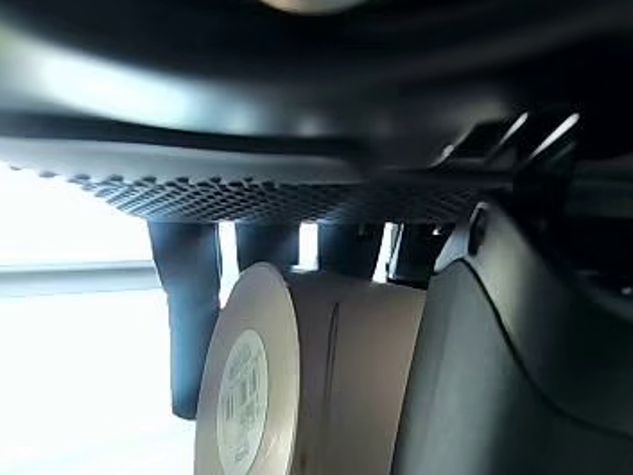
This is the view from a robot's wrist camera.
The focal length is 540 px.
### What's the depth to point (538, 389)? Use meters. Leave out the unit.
0.061

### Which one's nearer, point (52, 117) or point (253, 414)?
point (52, 117)

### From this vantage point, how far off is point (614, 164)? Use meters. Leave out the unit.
0.067

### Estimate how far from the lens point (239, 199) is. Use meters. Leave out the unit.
0.113

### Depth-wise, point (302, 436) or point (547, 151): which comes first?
point (547, 151)

